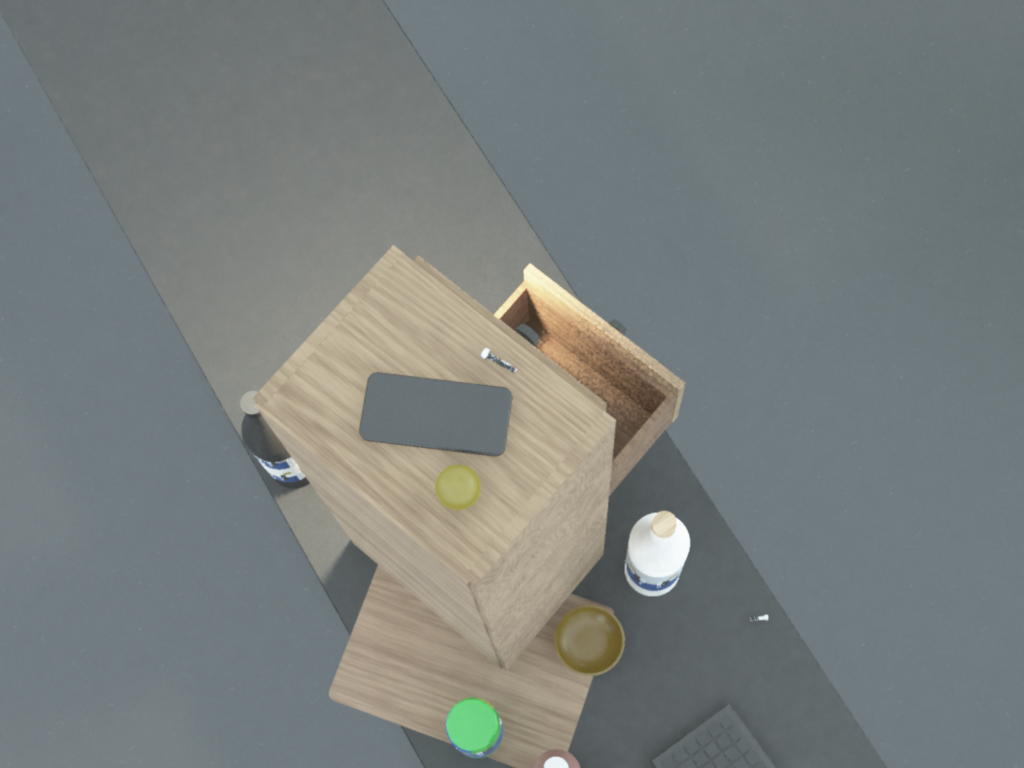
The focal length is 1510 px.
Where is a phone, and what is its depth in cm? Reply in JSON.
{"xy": [436, 414], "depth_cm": 144.7}
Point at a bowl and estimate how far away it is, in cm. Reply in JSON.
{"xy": [589, 640], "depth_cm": 205.9}
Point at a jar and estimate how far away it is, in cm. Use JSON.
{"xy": [474, 727], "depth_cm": 191.2}
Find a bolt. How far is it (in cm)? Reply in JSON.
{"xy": [495, 359], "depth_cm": 146.2}
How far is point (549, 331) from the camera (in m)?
1.985
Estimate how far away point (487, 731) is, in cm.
191.0
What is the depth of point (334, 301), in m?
2.224
